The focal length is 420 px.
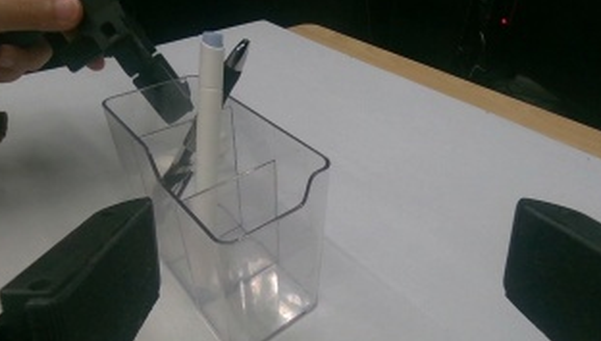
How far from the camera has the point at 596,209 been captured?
323 mm

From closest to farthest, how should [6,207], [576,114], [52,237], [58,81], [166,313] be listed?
[166,313], [52,237], [6,207], [58,81], [576,114]

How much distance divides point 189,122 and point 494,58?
204.9 cm

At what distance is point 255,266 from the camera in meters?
0.181

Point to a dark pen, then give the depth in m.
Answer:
(232, 58), 0.223 m

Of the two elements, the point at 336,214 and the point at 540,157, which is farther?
the point at 540,157

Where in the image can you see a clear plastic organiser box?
(226,236)

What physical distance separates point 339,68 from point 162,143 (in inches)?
13.22

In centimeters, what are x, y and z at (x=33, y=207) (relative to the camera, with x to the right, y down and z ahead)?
(-20.1, 2.8, 30.5)

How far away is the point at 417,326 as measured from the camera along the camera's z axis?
23.5cm

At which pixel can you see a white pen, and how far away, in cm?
(210, 112), 21.9 cm

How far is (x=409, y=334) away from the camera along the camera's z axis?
23.0 centimetres

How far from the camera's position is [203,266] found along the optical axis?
190mm

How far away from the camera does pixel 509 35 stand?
77.97 inches

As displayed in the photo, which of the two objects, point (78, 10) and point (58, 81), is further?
point (58, 81)

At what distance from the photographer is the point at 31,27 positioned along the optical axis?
0.796 ft

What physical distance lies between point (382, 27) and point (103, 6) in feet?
4.911

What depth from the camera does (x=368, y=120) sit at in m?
0.428

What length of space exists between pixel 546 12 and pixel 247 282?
2061 mm

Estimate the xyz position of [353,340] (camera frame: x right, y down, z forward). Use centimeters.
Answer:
(2.9, 9.3, 22.5)
